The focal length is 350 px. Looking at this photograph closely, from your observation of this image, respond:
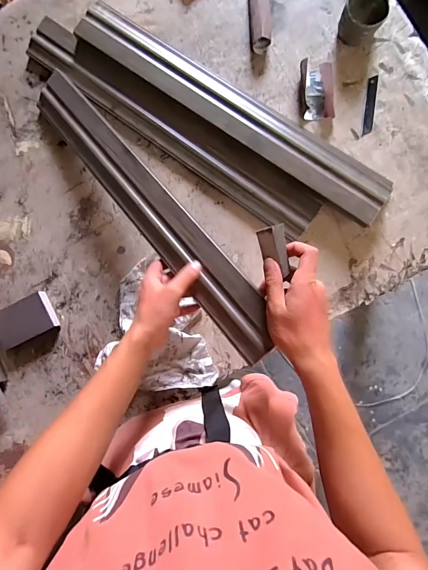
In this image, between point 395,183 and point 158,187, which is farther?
point 395,183

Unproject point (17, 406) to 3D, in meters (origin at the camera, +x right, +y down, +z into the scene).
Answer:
(-0.363, 0.225, 0.642)

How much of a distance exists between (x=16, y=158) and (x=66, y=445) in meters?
0.553

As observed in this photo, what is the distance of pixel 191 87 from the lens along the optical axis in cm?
60.1

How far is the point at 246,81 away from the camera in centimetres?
62.7

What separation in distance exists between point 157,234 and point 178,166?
18.4 centimetres

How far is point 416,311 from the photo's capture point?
141.3cm

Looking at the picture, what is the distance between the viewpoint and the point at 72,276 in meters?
0.638

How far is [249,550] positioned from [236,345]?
24.0 centimetres

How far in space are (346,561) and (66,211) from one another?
0.633 meters

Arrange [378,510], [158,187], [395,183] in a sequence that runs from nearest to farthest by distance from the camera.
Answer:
[378,510], [158,187], [395,183]

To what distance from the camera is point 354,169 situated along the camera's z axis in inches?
22.65

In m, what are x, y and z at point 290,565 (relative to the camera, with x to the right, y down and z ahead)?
(0.051, 0.186, 0.228)

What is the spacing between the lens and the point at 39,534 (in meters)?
0.316

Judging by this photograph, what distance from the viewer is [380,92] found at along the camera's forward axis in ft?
2.007

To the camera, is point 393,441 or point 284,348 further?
point 393,441

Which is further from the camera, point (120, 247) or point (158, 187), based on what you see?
point (120, 247)

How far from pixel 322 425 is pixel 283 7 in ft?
2.272

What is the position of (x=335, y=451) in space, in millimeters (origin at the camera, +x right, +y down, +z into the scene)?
(131, 180, 374)

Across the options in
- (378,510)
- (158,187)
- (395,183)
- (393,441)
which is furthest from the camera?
(393,441)

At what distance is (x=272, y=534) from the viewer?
25.5 centimetres

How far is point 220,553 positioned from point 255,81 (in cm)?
67.6

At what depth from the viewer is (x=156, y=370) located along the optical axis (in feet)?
2.008
